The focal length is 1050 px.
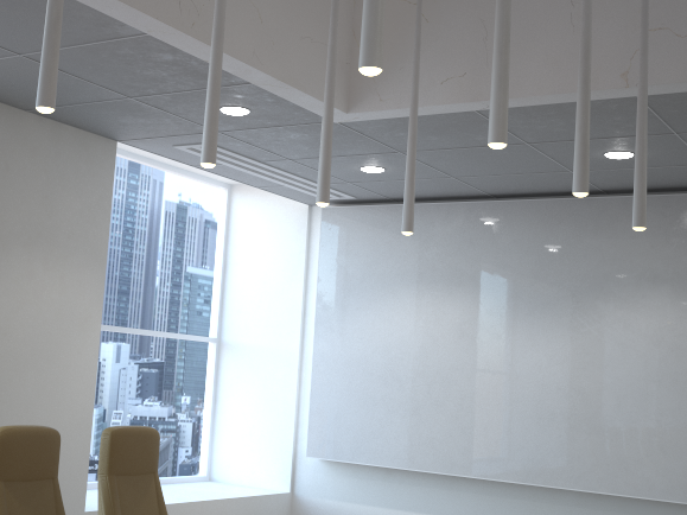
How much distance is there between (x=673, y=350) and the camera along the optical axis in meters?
8.74

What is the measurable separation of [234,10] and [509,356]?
465 cm

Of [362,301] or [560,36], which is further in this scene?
[362,301]

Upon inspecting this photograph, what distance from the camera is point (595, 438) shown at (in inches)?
352

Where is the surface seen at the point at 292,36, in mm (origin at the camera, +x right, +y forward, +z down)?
(-313, 6413, -1352)

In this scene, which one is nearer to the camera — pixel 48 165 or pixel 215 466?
pixel 48 165

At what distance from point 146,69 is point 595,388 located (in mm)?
4817

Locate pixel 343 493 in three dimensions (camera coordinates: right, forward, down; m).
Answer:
(-0.01, 10.23, 2.27)

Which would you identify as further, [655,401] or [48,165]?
[655,401]

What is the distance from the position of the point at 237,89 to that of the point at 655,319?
13.8ft

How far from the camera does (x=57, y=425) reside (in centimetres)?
766

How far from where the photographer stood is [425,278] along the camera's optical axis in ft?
32.4

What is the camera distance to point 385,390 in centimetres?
993

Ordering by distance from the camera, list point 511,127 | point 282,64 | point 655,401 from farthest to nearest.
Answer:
1. point 655,401
2. point 511,127
3. point 282,64

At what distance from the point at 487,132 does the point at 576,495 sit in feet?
11.6

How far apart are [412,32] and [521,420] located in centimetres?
390

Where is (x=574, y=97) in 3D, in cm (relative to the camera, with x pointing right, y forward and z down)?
(136, 638, -95)

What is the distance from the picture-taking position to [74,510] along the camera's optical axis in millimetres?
7813

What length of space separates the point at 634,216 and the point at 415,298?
4.35 m

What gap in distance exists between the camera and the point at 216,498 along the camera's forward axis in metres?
9.44

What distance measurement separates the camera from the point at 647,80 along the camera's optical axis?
5755 mm

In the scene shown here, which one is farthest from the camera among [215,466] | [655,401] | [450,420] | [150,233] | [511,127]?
[215,466]

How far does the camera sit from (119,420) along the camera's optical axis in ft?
32.1
